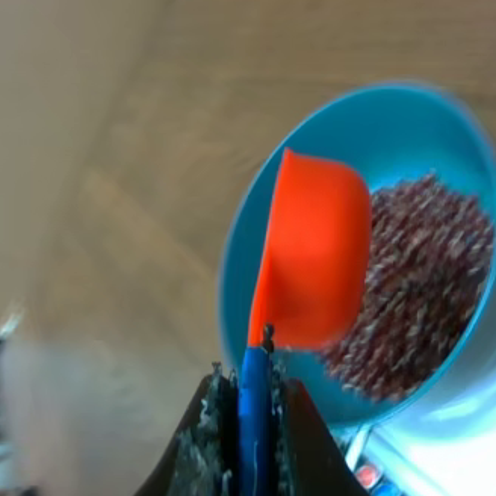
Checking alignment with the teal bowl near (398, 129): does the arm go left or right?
Right, no doubt.

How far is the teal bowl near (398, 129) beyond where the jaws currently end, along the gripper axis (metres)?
0.185 metres forward.

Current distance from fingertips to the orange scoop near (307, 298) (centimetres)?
About 4.7 centimetres.

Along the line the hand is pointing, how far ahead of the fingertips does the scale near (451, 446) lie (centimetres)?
About 9.9 centimetres.

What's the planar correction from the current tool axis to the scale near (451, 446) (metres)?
Shift 0.088 metres to the right and 0.126 metres down.

